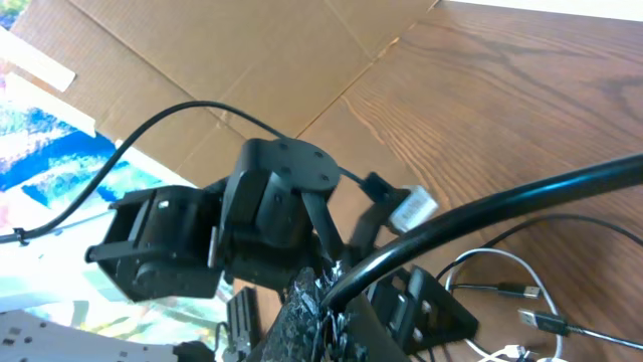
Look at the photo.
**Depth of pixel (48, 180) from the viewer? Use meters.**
0.833 m or so.

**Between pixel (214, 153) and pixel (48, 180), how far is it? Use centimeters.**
Roughly 42.2 cm in a straight line.

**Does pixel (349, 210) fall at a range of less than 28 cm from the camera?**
no

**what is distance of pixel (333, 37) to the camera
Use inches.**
The camera is 31.6 in from pixel (333, 37).

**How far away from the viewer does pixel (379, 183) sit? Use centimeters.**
Its depth is about 31.2 cm.

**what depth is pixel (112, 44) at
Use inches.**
I'd estimate 27.8 in.

